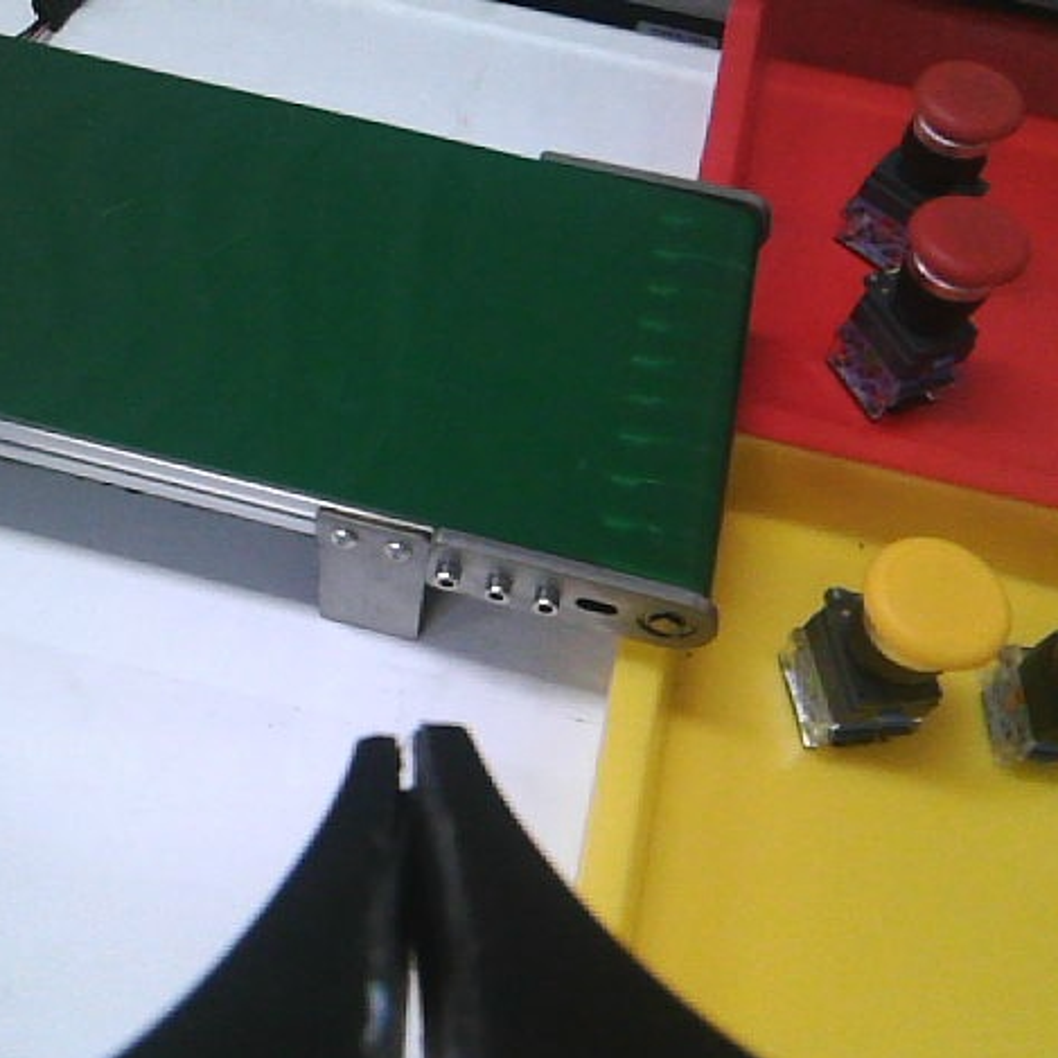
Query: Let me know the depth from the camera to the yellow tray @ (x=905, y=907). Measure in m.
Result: 0.322 m.
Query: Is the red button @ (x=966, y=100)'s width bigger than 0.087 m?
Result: No.
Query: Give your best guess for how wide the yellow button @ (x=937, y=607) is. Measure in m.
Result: 0.036 m.
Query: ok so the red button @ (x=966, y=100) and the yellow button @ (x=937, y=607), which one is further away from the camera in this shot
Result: The red button.
